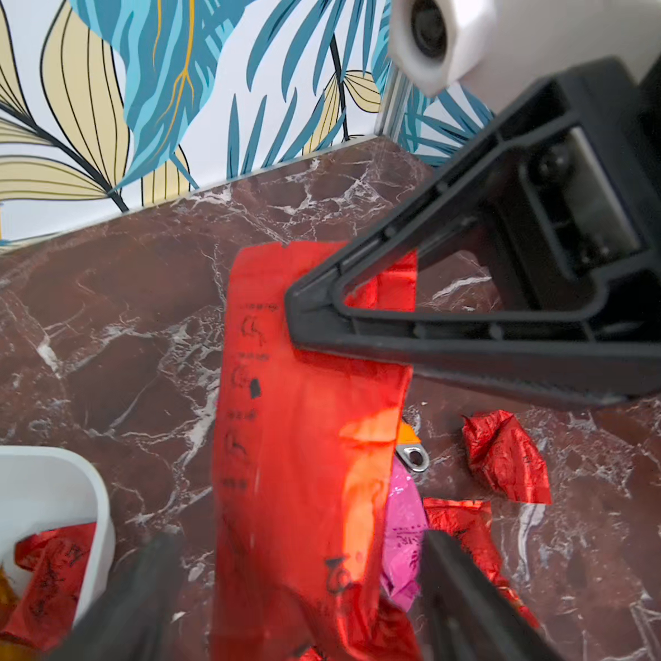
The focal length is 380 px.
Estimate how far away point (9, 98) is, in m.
0.379
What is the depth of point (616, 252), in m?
0.075
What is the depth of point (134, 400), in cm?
33.8
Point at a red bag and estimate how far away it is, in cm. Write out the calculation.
Pixel: (308, 410)
Opposite edges: (213, 457), (393, 455)
Size in pixels = √((393 - 213)² + (457 - 455)²) = 180 px
Actual size ≈ 4.4 cm
Distance from the camera = focal length · actual size / size in pixels = 380 · 4.4 / 180 = 9.3 cm
